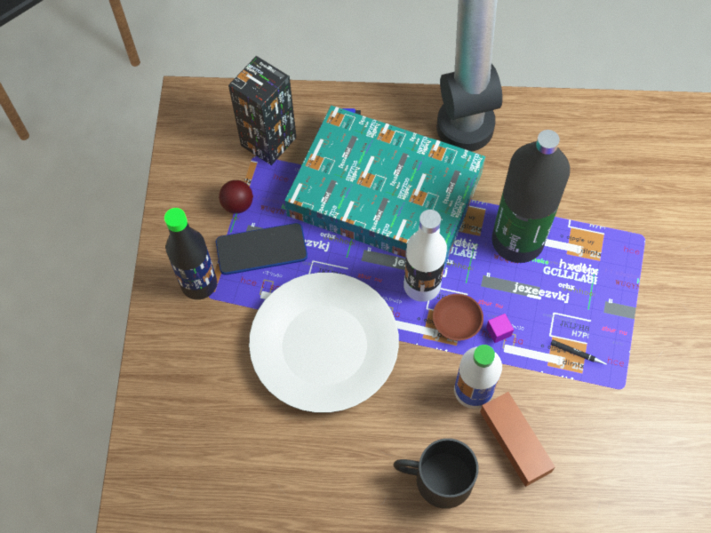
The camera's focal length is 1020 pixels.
- The block at pixel (517,439) is how far from the spot at (444,51)? Roughly is fine.
- Roughly 6 ft in a straight line.
- How far does the camera sit from the plate at pixel (323,342)? Roughly is fine.
- About 5 ft from the camera.
- What is the distance between the camera and the pen at pixel (576,352)? Roughly is fine.
- 5 ft from the camera.
